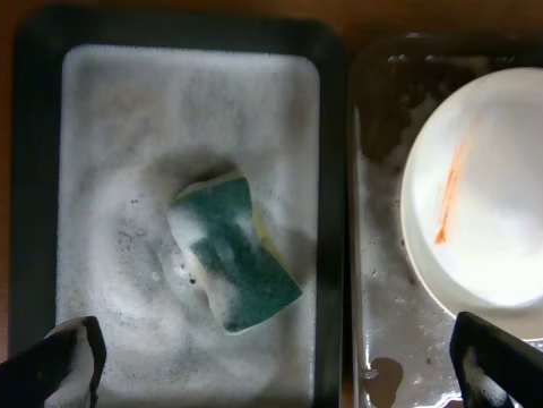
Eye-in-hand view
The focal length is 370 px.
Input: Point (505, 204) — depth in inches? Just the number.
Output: 10.5
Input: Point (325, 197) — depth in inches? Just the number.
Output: 9.9
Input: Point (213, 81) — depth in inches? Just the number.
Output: 9.8
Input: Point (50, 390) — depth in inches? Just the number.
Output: 3.0
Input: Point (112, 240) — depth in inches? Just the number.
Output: 9.6
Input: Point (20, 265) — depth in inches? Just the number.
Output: 8.4
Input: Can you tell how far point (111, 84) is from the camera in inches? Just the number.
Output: 9.6
